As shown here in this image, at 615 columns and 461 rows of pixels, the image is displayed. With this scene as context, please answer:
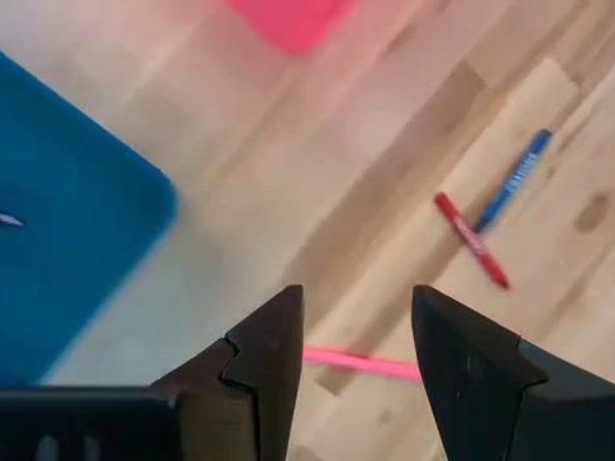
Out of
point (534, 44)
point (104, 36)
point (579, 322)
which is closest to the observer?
point (104, 36)

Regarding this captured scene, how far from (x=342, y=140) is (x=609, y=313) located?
248mm

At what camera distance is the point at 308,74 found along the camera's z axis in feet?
0.861

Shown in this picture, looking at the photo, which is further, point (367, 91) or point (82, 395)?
point (367, 91)

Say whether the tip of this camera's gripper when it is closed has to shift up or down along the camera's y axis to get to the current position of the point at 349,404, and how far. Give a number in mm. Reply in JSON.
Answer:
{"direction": "down", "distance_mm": 100}

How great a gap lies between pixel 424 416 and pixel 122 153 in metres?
0.268

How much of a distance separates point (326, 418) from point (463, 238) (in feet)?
0.514

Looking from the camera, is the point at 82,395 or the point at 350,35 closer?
the point at 82,395

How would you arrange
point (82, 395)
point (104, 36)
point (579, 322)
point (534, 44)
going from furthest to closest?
point (579, 322) > point (534, 44) > point (104, 36) > point (82, 395)

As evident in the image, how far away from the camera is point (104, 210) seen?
0.825ft

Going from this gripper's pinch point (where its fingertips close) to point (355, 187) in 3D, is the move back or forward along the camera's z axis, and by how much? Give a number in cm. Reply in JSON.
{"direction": "forward", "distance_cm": 16.4}

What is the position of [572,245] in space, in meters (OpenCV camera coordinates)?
(0.198, 0.011, 0.299)

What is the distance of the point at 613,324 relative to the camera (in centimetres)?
31.0

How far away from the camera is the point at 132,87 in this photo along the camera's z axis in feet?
0.816

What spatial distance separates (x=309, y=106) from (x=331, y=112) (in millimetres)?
14

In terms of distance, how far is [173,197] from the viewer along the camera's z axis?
10.10 inches

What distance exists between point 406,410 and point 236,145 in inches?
8.54

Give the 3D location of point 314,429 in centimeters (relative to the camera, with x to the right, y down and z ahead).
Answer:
(0.5, 13.7, 28.3)

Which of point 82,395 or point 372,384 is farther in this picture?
point 372,384

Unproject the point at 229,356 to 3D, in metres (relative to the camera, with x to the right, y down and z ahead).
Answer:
(-0.012, 0.020, 0.068)

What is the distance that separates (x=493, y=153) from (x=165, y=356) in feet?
0.848

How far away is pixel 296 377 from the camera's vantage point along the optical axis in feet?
0.306

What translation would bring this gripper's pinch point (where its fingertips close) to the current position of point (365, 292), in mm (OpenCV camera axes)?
(24, 22, 171)

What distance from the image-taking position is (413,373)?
0.942ft

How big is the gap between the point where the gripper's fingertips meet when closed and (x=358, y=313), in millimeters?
176

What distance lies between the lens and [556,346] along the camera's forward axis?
30.5cm

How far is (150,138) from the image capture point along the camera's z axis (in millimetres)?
253
